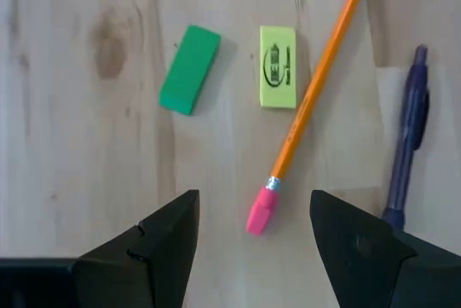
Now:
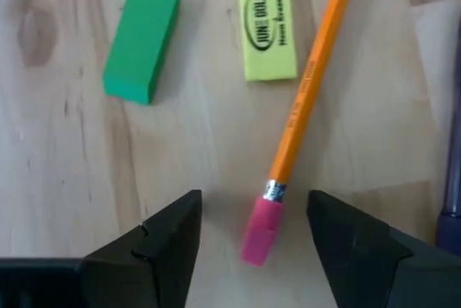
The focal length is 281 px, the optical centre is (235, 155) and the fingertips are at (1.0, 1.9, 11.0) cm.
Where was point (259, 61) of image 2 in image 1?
[270, 94]
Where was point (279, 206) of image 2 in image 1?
[277, 194]
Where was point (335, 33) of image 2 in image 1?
[324, 80]
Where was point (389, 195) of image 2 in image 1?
[351, 195]
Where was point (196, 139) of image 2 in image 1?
[221, 144]
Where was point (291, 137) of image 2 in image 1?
[288, 148]
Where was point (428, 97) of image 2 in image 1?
[382, 130]
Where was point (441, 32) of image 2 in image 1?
[394, 87]
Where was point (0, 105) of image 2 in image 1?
[78, 105]
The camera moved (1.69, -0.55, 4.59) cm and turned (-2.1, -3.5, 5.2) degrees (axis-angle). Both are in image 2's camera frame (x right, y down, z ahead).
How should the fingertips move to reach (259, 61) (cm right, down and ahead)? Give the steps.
Same point in image 1: (270, 94)
Lens distortion: small
Corrected for the turn = (270, 94) rotated by (2.1, 3.5, -5.2) degrees = (282, 79)
Parallax in x = 282 - 259 = 23 px
Pixels from centre = 282 - 235 = 47 px
Depth = (focal length * move right - pixels from centre * move ahead) / parallax = (281 * 1.69 - 47 * 4.59) / 23 = (474.89 - 215.73) / 23 = 259.16 / 23 = 11.3 cm
Right of the camera = (x - centre x) * depth / focal length = (259 - 235) * 11.3 / 281 = 1.0 cm
Down from the camera = (y - centre y) * depth / focal length = (61 - 155) * 11.3 / 281 = -3.8 cm
Offset = (right, down, depth) - fingertips = (1.0, -3.8, 11.3) - (1.0, 1.9, 11.0) = (0.0, -5.7, 0.3) cm
Would the fingertips close on that exact spot? no
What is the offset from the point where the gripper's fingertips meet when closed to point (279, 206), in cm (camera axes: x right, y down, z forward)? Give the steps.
Same point in image 1: (277, 194)
Lens distortion: small
Corrected for the turn = (277, 194) rotated by (2.1, 3.5, -5.2) degrees = (297, 179)
Parallax in y = 179 - 206 = -27 px
Pixels from centre = 179 - 155 = 24 px
Depth = (focal length * move down - pixels from centre * move ahead) / parallax = (281 * (-0.55) - 24 * 4.59) / (-27) = (-154.55 - 110.16) / (-27) = -264.71 / (-27) = 9.8 cm
Right of the camera = (x - centre x) * depth / focal length = (279 - 235) * 9.8 / 281 = 1.5 cm
Down from the camera = (y - centre y) * depth / focal length = (206 - 155) * 9.8 / 281 = 1.8 cm
Offset = (right, down, depth) - fingertips = (1.5, 1.8, 9.8) - (1.0, 1.9, 11.0) = (0.5, -0.1, -1.2) cm
Would the fingertips close on that exact spot? yes
